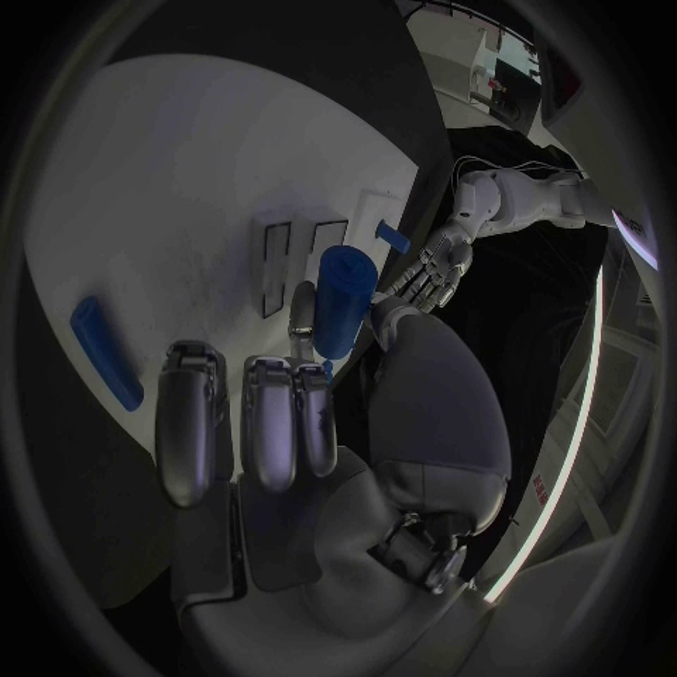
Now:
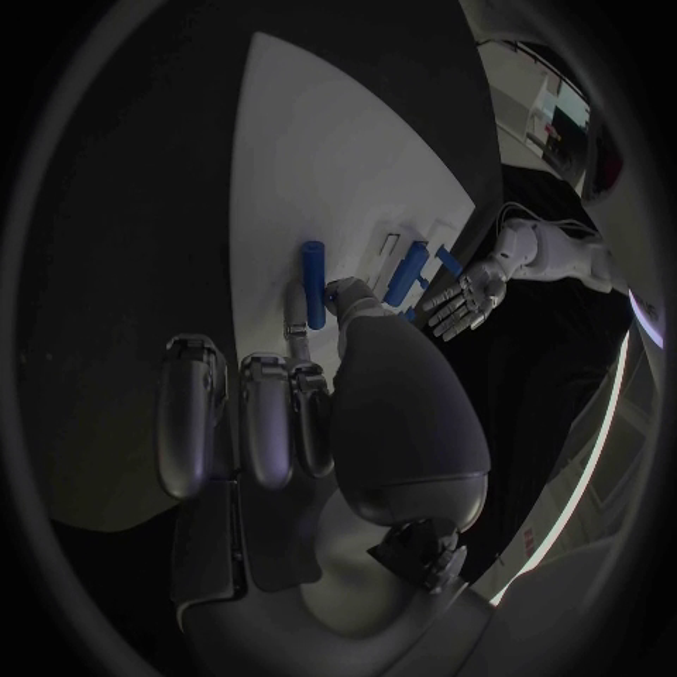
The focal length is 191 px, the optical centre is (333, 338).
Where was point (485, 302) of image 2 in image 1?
[452, 272]
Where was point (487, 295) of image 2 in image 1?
[452, 264]
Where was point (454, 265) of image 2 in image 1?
[402, 242]
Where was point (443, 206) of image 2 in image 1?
[368, 171]
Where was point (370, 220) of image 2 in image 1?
[233, 221]
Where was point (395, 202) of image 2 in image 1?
[272, 180]
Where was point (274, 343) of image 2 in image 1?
hidden
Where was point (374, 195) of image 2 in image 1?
[224, 183]
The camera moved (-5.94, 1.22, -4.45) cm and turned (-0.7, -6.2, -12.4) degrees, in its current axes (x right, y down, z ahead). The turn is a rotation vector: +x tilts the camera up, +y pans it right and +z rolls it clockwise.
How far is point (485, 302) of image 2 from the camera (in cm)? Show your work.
Match in image 1: (452, 272)
Lens distortion: too large to triangulate
Estimated depth: about 31.7 cm
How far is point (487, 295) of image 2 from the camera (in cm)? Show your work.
Match in image 1: (452, 264)
Lens distortion: too large to triangulate
Estimated depth: about 31.9 cm
